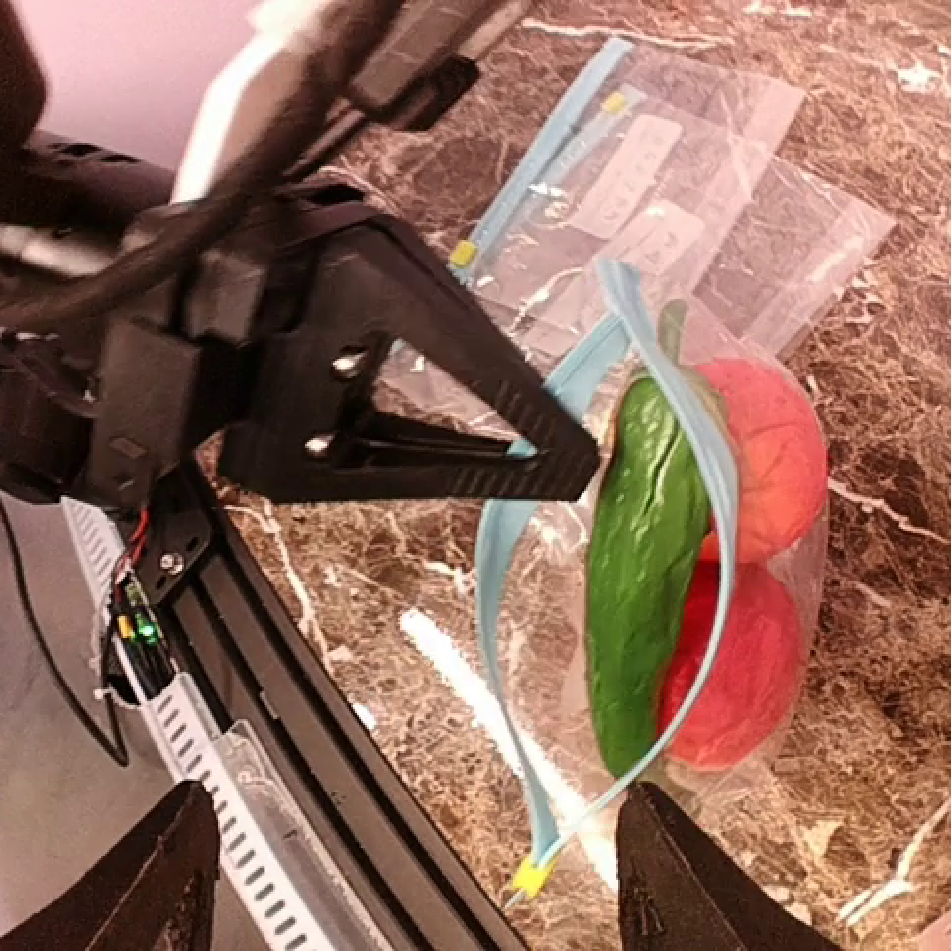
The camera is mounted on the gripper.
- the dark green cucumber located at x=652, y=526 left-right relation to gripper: right
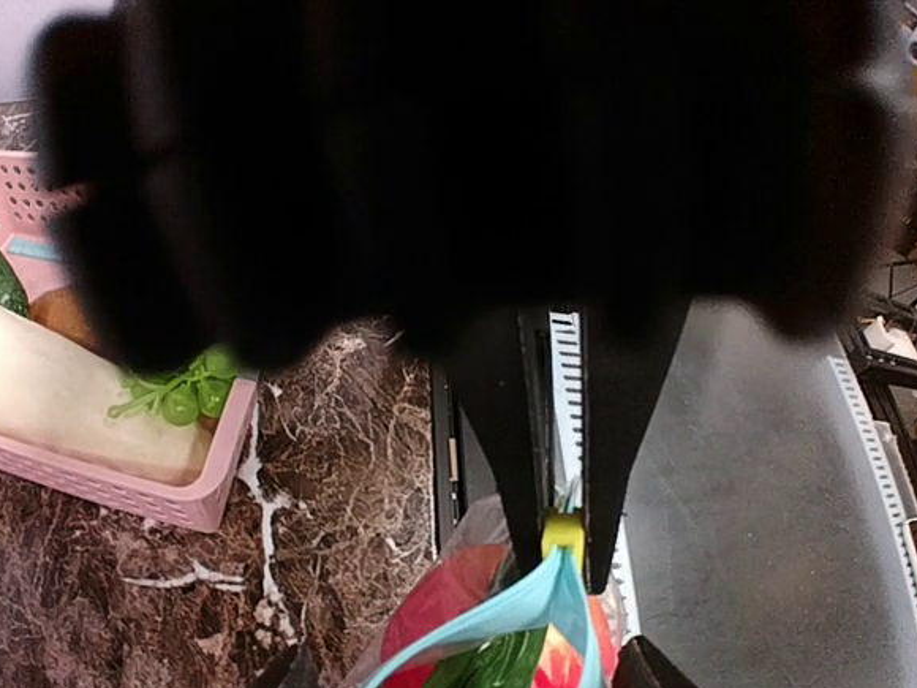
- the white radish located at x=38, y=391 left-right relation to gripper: left
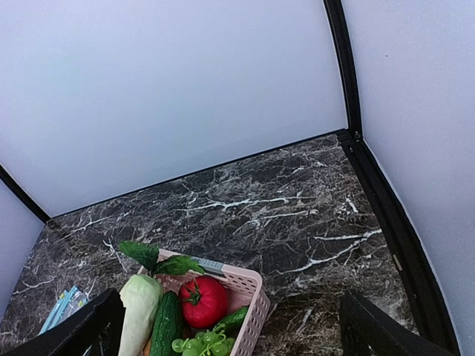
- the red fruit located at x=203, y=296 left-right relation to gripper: left
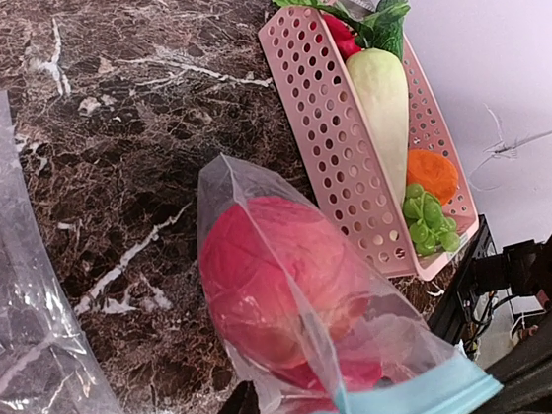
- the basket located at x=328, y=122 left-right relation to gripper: right
